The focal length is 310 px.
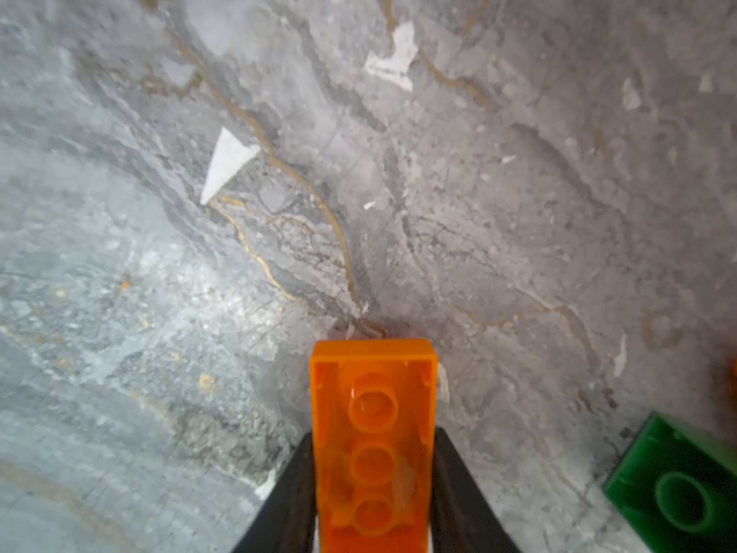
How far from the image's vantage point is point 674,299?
0.297 feet

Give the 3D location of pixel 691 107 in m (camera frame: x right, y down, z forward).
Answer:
(0.083, -0.041, 0.079)

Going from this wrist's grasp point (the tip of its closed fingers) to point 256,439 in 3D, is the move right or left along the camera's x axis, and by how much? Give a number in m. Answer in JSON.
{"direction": "left", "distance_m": 0.034}

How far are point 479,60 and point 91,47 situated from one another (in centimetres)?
9.2

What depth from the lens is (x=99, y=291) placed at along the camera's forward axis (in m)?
0.085

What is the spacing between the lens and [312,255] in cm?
8.4

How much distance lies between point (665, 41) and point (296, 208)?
0.327 ft

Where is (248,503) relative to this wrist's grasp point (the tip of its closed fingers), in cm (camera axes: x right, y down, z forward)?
(-3.8, 2.1, 0.8)

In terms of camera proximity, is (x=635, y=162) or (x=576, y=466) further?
(x=576, y=466)

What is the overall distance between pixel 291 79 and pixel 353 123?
17 mm

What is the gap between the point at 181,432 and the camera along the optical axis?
0.096 m

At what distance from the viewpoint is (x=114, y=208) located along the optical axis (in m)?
0.080

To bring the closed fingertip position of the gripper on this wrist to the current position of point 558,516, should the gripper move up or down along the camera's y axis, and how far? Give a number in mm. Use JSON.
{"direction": "down", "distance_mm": 28}

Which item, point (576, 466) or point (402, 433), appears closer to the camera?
point (402, 433)

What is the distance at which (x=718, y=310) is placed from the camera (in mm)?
92

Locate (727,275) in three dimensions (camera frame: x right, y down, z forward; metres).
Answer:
(0.104, 0.000, 0.089)

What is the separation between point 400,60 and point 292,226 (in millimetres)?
47

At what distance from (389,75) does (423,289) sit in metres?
0.052

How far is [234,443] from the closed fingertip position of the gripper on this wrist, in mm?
41

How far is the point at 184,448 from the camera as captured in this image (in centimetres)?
9.7

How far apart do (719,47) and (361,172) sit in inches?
3.67

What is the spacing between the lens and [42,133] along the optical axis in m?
0.076

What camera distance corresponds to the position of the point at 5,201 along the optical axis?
0.079 m

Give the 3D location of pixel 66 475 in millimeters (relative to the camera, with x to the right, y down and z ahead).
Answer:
(-95, 59, 98)
